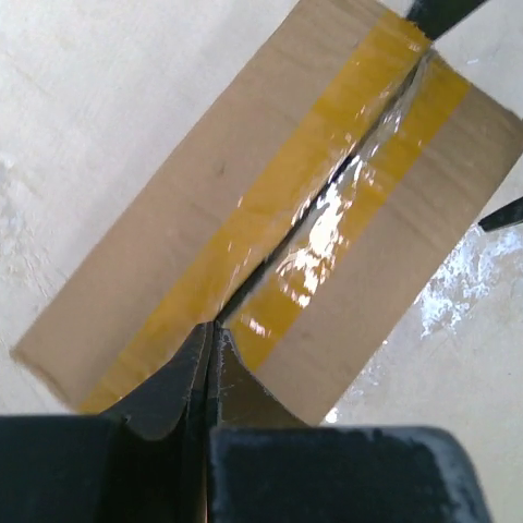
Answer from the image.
Q: Is the box at pixel column 347, row 82 over to the left of my hand? Yes or no?
A: No.
Q: Could you check whether the gripper is right or left of the yellow tape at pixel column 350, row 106 in this image?
A: Left.
